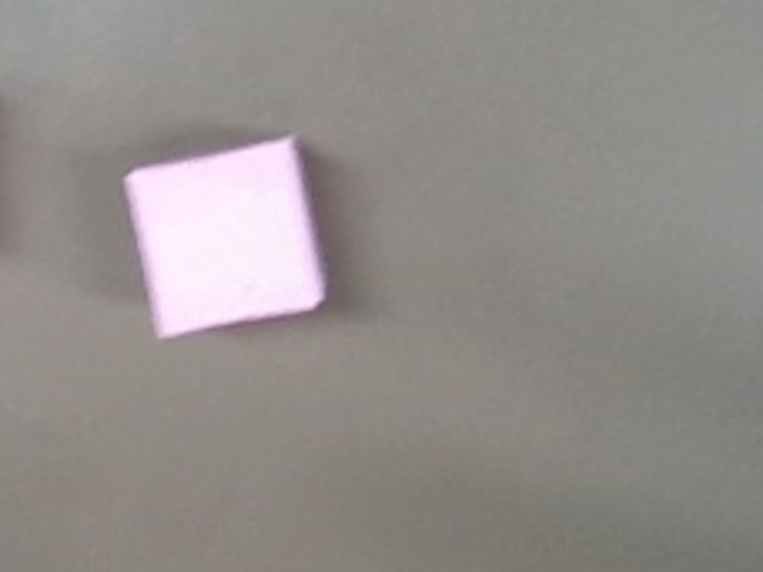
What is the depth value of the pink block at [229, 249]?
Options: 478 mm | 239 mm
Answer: 478 mm
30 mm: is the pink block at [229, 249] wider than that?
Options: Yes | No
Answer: Yes
